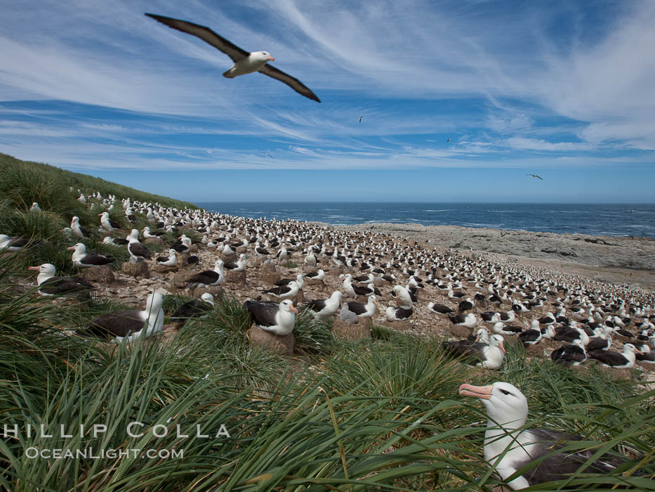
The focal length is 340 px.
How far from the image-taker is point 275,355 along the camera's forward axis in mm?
4725

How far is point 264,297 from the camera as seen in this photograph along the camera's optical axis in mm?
9318

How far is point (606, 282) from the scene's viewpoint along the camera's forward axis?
3163 centimetres

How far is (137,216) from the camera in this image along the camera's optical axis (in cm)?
1869

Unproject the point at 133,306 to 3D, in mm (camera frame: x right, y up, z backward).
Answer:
(-3921, -1211, -6701)

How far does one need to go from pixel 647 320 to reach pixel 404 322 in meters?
16.9

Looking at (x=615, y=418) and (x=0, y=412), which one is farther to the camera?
(x=615, y=418)

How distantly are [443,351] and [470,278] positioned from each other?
1898 cm

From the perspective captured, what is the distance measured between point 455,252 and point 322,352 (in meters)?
32.4

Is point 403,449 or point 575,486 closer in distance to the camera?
point 403,449

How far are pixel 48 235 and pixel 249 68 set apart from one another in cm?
618

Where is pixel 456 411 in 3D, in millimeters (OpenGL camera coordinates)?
(1212, -1563, -3238)

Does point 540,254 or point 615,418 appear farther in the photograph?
point 540,254

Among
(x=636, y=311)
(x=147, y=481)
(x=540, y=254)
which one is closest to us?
(x=147, y=481)

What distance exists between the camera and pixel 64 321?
134 inches

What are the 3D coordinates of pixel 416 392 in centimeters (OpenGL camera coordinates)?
(84, -139, -325)

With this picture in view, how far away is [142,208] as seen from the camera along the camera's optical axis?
23341 millimetres

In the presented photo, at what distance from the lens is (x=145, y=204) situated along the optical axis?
2598 cm

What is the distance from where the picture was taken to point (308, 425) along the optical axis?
208 cm

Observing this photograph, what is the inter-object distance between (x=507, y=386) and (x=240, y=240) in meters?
17.1

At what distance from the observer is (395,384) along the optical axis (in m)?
3.43

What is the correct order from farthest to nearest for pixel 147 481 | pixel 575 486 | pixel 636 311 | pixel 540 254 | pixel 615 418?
pixel 540 254, pixel 636 311, pixel 615 418, pixel 575 486, pixel 147 481

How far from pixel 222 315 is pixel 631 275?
43588 mm
